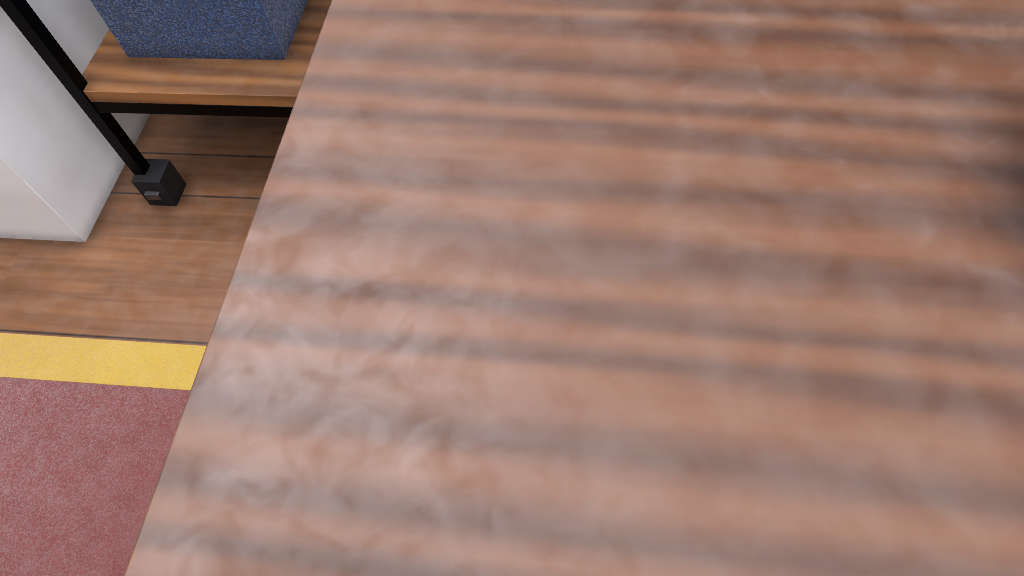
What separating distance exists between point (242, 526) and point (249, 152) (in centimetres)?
156.6

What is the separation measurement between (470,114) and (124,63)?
49.91 inches

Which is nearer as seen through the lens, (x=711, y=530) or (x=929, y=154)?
(x=711, y=530)

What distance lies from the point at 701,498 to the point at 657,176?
0.207 m

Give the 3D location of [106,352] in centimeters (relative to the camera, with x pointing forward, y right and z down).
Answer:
(146.6, -85.1, 13.5)

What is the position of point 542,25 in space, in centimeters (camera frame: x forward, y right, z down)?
(53.9, 2.4, -20.2)

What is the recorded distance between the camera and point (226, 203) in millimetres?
1672

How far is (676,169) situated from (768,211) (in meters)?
0.064

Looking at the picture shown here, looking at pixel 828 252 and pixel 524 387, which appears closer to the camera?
pixel 524 387

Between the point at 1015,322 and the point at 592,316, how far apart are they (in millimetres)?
231

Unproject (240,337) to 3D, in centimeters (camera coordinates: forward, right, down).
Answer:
(41.0, -15.9, 2.9)

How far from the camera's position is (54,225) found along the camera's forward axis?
5.205ft

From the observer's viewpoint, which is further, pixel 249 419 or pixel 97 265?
pixel 97 265

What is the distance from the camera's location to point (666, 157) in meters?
0.461

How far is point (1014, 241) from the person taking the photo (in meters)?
0.411

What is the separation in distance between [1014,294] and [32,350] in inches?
66.87

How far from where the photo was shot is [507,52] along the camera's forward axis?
0.525 m

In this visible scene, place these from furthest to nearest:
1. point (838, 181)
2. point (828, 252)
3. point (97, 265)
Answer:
point (97, 265) → point (838, 181) → point (828, 252)

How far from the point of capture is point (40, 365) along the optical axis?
57.46 inches

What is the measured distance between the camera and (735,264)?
16.34 inches

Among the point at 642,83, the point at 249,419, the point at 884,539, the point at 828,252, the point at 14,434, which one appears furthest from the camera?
the point at 14,434

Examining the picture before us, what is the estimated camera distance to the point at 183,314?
1515mm

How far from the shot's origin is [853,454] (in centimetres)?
35.2
